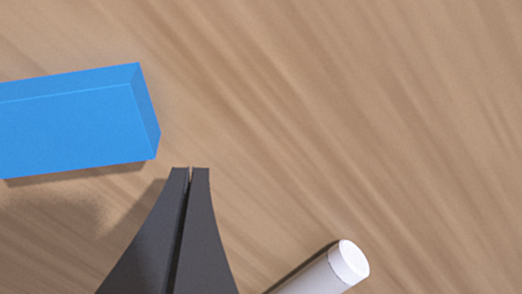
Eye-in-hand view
- sideways alignment to the block (cm; positive means right): -3.7
- the marker L-R distance from jaws (cm; use signs: + is right): 5.2
- fingertip-nearest of the spot at pixel (x=95, y=265), the spot at pixel (x=493, y=21): spot at pixel (x=95, y=265)
